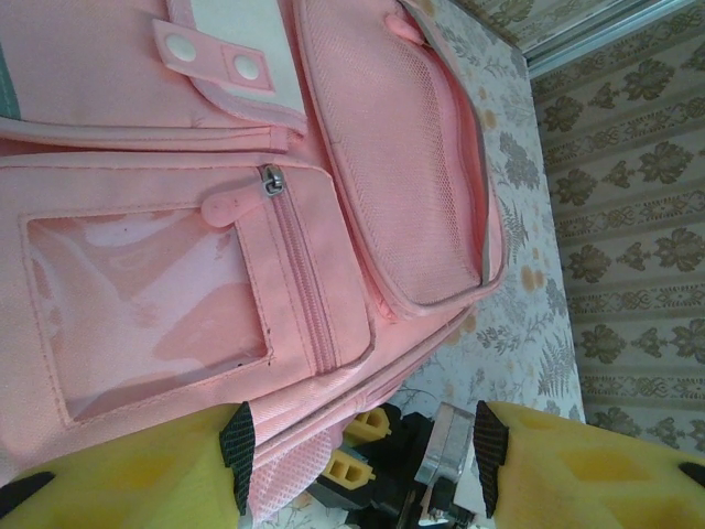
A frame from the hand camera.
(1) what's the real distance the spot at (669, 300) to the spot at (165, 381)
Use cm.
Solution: Straight line: 76.3 centimeters.
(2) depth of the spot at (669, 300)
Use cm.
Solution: The camera is 67.2 centimeters from the spot at (669, 300).
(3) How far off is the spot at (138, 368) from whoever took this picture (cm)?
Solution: I'd say 15.6 centimeters.
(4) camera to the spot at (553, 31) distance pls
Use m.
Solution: About 0.759 meters.
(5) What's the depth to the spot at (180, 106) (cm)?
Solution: 17.9 centimeters or so.
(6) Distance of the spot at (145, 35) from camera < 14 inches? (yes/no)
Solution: Yes.
